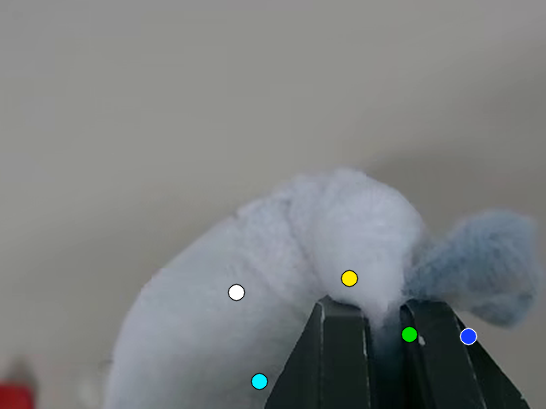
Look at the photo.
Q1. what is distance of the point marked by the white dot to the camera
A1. 0.100 m

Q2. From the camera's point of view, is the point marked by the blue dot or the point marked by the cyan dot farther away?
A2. The point marked by the cyan dot

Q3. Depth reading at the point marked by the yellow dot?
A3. 0.086 m

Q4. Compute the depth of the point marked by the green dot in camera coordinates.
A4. 0.072 m

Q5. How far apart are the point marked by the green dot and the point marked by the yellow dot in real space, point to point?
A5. 0.016 m

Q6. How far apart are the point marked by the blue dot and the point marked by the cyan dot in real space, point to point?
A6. 0.040 m

